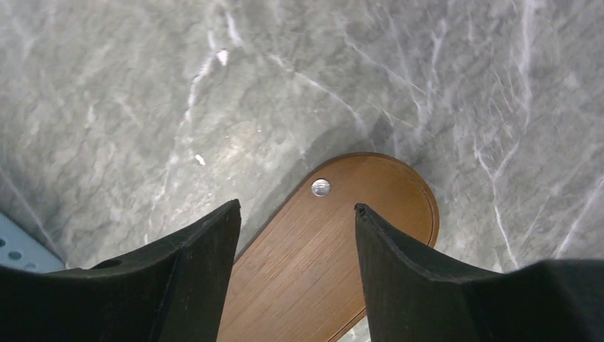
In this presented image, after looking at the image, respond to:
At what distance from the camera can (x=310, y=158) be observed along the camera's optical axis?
22.3 centimetres

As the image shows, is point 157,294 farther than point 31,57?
No

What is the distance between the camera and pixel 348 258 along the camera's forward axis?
21.6cm

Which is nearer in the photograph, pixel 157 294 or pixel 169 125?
pixel 157 294

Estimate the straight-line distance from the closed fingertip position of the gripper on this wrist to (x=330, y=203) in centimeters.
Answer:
5.8

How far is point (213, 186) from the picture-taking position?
0.767 feet

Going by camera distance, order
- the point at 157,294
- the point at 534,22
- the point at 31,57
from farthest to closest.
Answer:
1. the point at 31,57
2. the point at 534,22
3. the point at 157,294

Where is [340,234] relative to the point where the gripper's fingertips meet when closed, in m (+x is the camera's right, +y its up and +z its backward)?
(0.028, -0.026, -0.061)

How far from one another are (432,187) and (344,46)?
0.116 metres

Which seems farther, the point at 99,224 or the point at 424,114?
the point at 99,224

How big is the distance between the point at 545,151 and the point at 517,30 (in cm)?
8.4

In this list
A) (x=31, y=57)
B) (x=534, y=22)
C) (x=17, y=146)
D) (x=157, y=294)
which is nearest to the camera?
(x=157, y=294)

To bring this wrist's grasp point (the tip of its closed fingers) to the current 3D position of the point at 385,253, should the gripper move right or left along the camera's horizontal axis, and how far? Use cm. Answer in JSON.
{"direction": "right", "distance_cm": 2.8}

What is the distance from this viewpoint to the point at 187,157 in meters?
0.228

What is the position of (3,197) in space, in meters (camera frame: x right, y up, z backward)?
(-0.246, -0.022, -0.248)

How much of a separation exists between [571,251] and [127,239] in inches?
13.77

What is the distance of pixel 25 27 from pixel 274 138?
0.600ft

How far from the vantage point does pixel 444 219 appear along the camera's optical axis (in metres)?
0.230

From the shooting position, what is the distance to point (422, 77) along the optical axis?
201 millimetres

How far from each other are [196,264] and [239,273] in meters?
0.140

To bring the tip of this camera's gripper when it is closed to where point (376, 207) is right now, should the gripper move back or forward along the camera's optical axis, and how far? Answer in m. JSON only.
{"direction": "forward", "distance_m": 0.054}

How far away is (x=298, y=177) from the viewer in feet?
0.745

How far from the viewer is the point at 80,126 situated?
226 millimetres

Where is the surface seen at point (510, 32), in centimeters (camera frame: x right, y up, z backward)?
(12.6, 8.5, -19.0)

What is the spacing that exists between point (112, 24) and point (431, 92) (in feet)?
0.709

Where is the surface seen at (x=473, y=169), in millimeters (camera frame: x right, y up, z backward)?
(117, 0, -218)

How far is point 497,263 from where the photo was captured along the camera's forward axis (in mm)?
239
